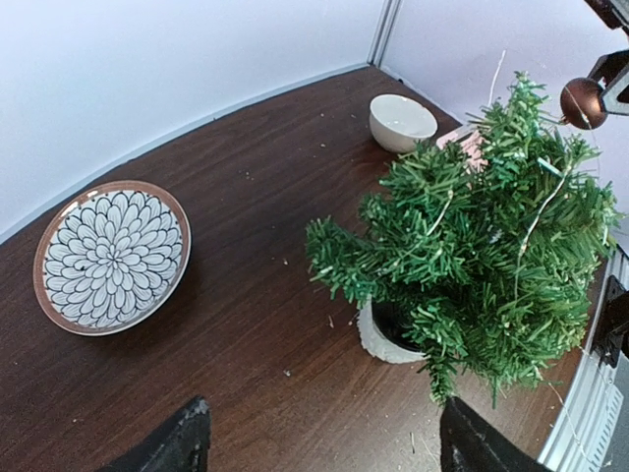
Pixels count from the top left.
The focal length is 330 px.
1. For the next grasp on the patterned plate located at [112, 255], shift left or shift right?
left
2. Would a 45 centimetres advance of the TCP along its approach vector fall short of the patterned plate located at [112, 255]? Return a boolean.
False
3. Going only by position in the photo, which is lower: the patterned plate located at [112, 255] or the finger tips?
The finger tips
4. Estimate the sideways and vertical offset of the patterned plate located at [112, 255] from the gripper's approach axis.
25.9 centimetres left and 6.6 centimetres down
